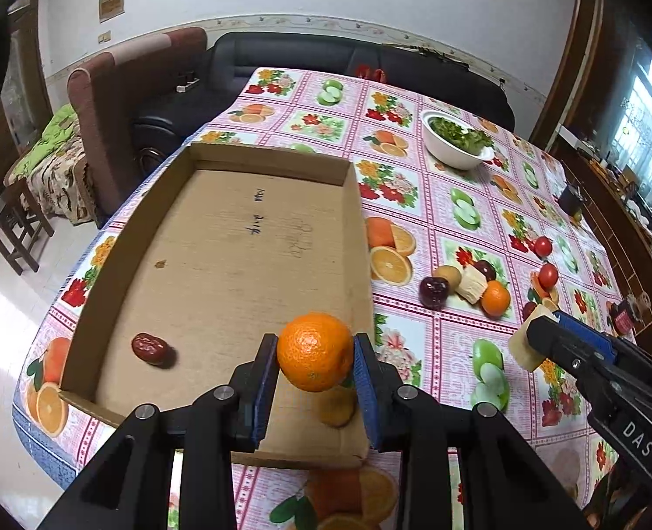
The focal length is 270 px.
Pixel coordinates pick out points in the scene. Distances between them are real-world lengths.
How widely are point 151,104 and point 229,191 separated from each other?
1.30 m

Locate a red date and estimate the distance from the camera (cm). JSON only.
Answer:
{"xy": [151, 349], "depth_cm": 15.1}

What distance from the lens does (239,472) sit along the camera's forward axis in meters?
0.13

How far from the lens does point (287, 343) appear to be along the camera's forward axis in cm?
10.4

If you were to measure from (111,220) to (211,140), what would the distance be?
196 mm

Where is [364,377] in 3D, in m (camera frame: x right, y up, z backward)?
(0.014, -0.042, -0.093)

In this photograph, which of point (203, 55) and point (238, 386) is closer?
point (238, 386)

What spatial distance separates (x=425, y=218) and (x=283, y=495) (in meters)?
0.32

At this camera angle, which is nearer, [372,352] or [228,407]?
[228,407]

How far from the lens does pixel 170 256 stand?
0.714ft

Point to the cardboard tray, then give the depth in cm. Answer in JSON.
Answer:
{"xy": [223, 256], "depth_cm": 22.8}

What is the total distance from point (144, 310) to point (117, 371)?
2.24 inches

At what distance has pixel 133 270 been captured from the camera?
0.20m

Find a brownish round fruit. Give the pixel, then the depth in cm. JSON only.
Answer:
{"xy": [337, 407], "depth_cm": 15.2}

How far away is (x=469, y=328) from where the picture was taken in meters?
0.23

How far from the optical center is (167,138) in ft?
3.24

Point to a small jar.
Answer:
[625,311]

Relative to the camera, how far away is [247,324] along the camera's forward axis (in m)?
0.19

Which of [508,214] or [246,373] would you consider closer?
[246,373]

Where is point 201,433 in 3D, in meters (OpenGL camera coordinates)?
(-0.033, -0.045, -0.056)

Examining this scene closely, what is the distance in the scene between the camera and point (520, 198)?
0.41 meters
